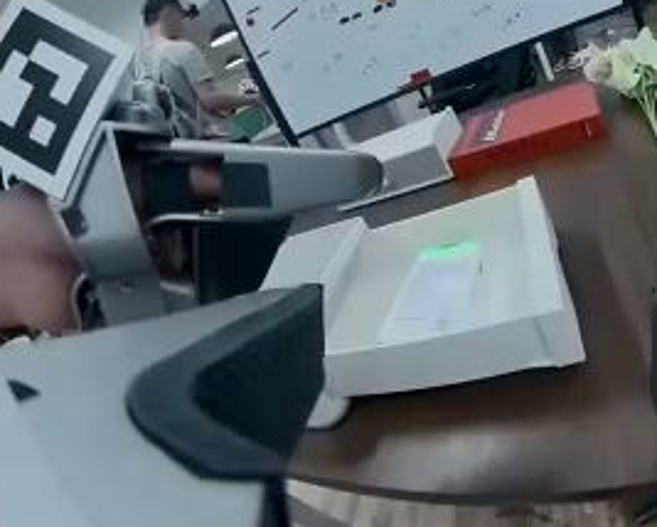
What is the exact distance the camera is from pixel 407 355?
0.283 meters

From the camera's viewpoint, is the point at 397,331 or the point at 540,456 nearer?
the point at 540,456

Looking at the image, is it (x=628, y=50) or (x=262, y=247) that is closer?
(x=262, y=247)

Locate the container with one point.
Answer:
[498, 318]

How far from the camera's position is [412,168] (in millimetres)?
602

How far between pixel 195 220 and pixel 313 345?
97mm

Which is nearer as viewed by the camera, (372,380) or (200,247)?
(200,247)

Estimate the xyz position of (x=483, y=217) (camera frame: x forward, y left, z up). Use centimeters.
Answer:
(36.9, -15.7, 4.1)

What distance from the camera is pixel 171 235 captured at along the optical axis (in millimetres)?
180

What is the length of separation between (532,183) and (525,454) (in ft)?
0.757

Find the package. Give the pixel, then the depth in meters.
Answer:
(426, 281), 0.361 meters

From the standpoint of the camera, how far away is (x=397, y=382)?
310 millimetres

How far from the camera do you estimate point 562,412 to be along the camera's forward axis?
0.228m

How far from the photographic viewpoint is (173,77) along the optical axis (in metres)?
1.758

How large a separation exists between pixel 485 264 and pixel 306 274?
192 millimetres

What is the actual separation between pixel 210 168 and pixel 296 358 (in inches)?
3.98

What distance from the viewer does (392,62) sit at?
0.997 m

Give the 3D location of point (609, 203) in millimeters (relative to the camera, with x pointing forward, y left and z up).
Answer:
(314, -284, 43)

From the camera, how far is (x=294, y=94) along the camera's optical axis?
1248mm
